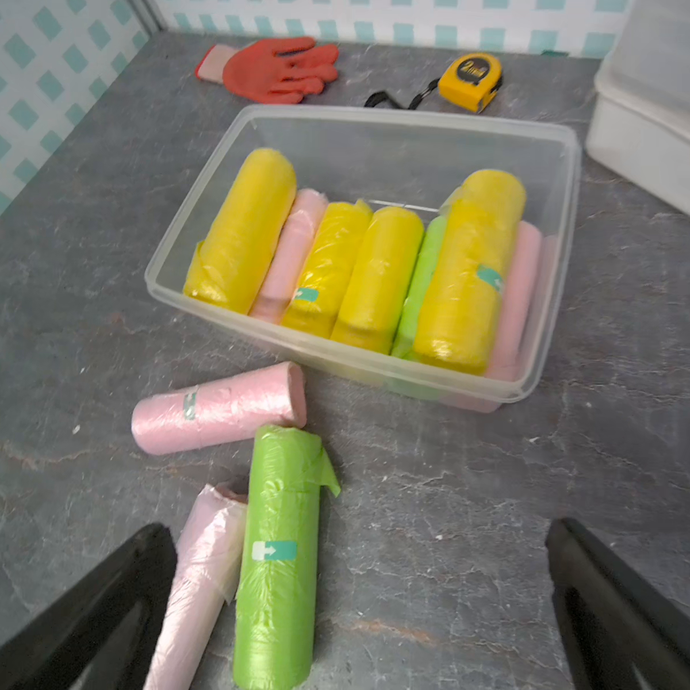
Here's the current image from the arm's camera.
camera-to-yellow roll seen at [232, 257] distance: 30.0 centimetres
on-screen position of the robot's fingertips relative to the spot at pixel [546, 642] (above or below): above
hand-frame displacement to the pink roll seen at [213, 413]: 11.3 centimetres left, then 9.7 centimetres down, then 18.0 centimetres forward
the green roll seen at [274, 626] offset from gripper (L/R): 5.1 centimetres left
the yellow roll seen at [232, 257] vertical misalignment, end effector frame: 0.4 centimetres up
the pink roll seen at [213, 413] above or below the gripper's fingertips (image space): above
